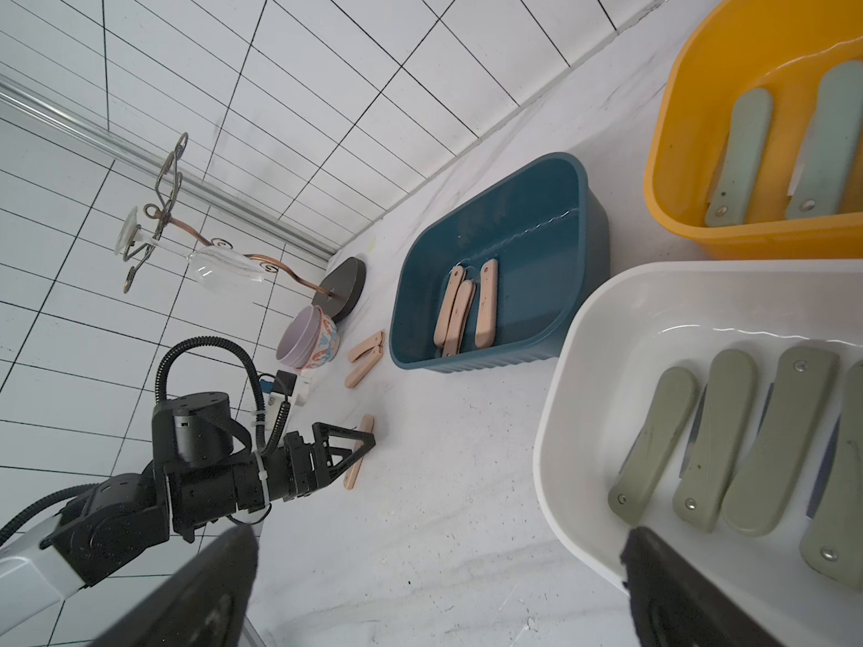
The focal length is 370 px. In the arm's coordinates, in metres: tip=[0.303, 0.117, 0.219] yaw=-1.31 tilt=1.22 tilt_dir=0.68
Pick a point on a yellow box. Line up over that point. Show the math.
Yellow box: pixel (774, 45)
Where the gripper would land: (702, 571)
Error right in the image ~ 0.143 m
Error up in the image ~ 0.273 m
Image right, in the arm's axes = (cos(yaw), sin(yaw)) = (cos(-1.31), sin(-1.31)) = (0.258, -0.966)
Image up, in the arm's axes = (-sin(yaw), cos(yaw)) = (0.966, 0.258)
Move = error right * image right + error up * image up = 0.143 * (0.258, -0.966) + 0.273 * (0.966, 0.258) = (0.301, -0.068) m
Target = tip + move = (0.303, 0.117) + (0.301, -0.068) = (0.604, 0.049) m
Length of the move = sqrt(0.301**2 + (-0.068)**2) = 0.309 m
Already lined up (within 0.02 m)? 0.309 >= 0.02, so no
